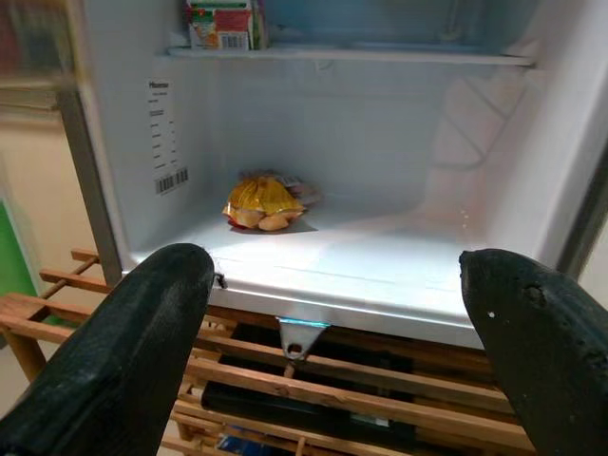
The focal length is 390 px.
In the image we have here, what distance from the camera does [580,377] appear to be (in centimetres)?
6.2

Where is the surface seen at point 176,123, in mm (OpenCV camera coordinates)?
(-140, -111, 424)

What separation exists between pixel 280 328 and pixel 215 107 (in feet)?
0.952

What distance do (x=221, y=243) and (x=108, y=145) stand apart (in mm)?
146

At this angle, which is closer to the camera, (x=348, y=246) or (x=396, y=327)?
(x=396, y=327)

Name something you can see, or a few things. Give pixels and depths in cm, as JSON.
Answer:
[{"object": "wooden rack", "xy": [286, 381], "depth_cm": 31.3}]

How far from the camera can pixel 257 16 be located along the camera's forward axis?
385 millimetres

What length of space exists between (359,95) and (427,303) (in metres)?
0.252

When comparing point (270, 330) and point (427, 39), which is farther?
point (427, 39)

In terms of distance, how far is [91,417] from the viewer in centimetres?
5.3

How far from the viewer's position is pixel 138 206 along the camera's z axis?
0.382 meters

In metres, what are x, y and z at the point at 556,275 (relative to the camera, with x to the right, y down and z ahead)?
(0.050, 0.010, 0.075)

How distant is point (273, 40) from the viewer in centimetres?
45.6

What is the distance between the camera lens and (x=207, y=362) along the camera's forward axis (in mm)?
328

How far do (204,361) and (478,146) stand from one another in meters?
0.372

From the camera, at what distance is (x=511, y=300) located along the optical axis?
79 mm

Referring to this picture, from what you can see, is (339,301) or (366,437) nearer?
(339,301)

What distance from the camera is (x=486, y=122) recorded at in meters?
0.424
